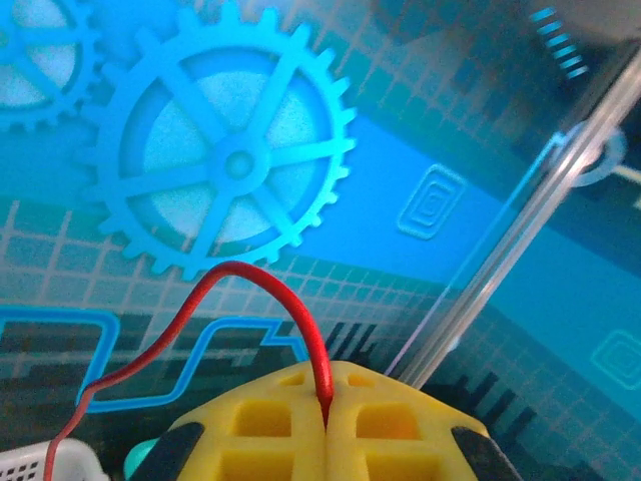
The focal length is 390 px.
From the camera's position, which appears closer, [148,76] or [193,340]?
[148,76]

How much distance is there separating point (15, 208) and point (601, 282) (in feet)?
2.70

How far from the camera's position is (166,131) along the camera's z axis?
34.4cm

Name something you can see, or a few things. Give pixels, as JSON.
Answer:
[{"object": "red cable", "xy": [256, 273]}]

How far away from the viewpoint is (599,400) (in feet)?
2.12

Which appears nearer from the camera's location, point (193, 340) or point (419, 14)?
point (419, 14)

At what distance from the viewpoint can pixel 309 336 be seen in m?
0.08

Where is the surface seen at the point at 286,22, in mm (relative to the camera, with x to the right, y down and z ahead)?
(-30, -195, 348)

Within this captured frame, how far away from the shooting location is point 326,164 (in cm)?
45.9

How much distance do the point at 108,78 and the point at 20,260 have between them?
175mm

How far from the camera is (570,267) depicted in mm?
707

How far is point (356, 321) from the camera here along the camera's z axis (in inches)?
26.47

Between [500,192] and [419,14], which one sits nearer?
[419,14]

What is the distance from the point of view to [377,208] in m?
0.55

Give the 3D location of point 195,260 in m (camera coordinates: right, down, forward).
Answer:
(-0.138, 0.022, 0.433)

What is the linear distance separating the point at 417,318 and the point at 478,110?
413 mm

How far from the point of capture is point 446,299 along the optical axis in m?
0.80

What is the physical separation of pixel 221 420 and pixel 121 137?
0.32m
